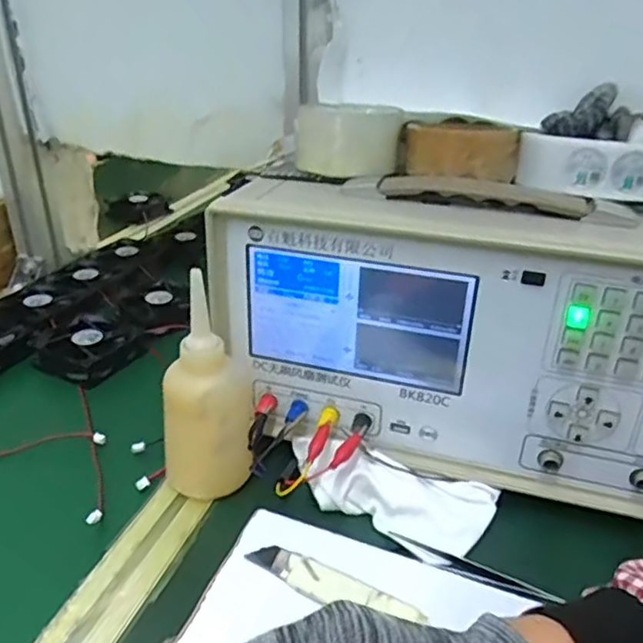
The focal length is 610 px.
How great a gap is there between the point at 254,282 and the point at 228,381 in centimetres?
7.3

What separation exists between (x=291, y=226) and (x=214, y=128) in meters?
0.258

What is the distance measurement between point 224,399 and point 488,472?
19.4 centimetres

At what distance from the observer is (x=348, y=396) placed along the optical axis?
45.3 cm

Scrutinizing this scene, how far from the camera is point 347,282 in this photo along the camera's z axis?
1.358 ft

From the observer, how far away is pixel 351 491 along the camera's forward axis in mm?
429

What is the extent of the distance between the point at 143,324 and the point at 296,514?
12.18 inches

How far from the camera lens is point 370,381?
0.442 metres

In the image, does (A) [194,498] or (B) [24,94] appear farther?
(B) [24,94]

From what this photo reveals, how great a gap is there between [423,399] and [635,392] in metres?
0.135

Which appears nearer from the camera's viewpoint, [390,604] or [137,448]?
[390,604]

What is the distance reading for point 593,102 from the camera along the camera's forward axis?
0.450 m

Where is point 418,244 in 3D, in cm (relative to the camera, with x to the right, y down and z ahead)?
(6.0, -4.8, 38.2)

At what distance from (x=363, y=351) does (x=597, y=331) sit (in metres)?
0.152

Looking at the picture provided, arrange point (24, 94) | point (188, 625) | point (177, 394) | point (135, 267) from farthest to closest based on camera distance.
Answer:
point (135, 267) > point (24, 94) > point (177, 394) > point (188, 625)

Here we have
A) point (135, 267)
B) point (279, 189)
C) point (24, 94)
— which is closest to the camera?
point (279, 189)

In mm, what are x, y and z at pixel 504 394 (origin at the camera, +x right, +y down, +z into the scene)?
(139, 56, 467)

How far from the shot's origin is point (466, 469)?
1.449 ft

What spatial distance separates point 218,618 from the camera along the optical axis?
34.0 cm

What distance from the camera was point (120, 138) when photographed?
0.648 m

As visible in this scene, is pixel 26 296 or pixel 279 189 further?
pixel 26 296

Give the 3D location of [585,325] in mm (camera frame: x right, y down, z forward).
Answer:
(160, 3, 371)

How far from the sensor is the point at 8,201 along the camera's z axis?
2.284 feet
